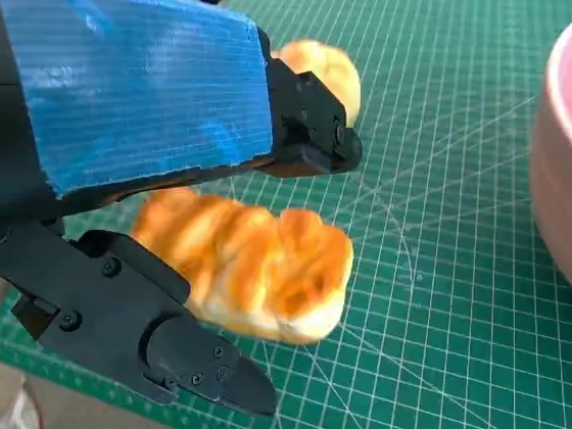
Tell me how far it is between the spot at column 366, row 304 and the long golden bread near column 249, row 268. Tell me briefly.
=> Straight line: 69 millimetres.
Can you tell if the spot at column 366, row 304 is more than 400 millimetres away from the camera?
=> No
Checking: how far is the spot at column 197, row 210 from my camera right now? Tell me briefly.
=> Close to 180 millimetres.
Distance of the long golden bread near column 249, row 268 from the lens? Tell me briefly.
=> The depth is 167 millimetres.
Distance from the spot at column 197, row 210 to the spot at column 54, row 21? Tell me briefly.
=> Around 128 millimetres, point to point.
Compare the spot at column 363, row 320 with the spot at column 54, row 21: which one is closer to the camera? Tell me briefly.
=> I'd say the spot at column 54, row 21.
